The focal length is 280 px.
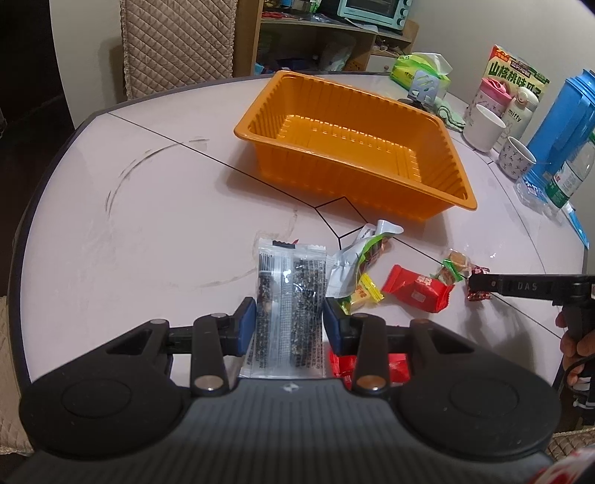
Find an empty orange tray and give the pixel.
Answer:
(357, 194)

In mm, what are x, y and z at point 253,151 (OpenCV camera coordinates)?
(-48, -108, 347)

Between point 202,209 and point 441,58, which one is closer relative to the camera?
point 202,209

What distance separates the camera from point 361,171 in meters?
0.254

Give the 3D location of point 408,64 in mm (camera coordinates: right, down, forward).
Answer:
(312, -454, 588)

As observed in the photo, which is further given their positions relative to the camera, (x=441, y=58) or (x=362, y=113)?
(x=441, y=58)

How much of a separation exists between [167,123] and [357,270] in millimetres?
338

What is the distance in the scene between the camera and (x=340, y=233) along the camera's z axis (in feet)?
0.950

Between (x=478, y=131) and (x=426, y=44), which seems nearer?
(x=478, y=131)

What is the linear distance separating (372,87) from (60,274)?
2.245 feet

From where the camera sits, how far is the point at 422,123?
1.263 ft

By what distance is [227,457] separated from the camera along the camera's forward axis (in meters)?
0.037

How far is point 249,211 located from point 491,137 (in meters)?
0.534

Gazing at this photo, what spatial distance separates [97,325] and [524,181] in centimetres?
72.5

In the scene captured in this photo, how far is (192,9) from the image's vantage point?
696 mm

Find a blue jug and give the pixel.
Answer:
[562, 115]

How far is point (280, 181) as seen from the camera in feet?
1.047

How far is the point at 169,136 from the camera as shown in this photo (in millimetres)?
343

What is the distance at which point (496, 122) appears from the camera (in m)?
0.461
